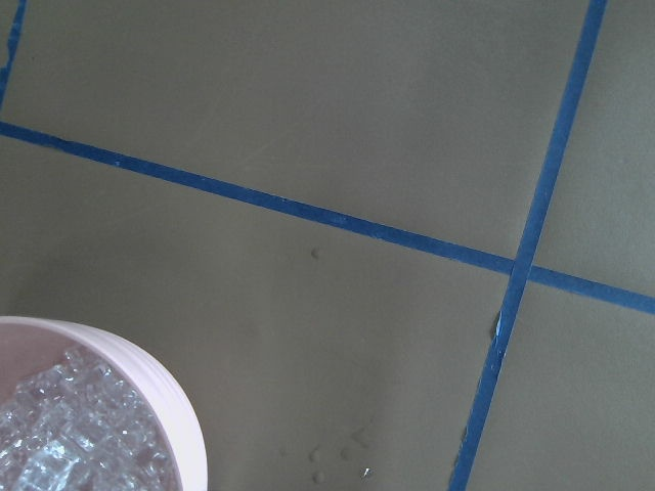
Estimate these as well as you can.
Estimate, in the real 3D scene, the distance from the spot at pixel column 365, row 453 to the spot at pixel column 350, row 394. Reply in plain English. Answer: The vector from the spot at pixel column 365, row 453 to the spot at pixel column 350, row 394 has a length of 40mm.
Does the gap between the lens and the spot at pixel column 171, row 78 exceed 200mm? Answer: Yes.
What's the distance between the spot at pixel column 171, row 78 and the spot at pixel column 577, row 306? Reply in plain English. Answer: The spot at pixel column 577, row 306 lies at a distance from the spot at pixel column 171, row 78 of about 315mm.
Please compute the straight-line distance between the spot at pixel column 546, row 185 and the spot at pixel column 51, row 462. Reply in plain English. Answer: Taking depth into account, the spot at pixel column 546, row 185 and the spot at pixel column 51, row 462 are 339mm apart.
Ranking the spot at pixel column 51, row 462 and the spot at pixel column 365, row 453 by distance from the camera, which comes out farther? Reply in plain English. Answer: Looking at the spot at pixel column 51, row 462 and the spot at pixel column 365, row 453, the one further back is the spot at pixel column 365, row 453.
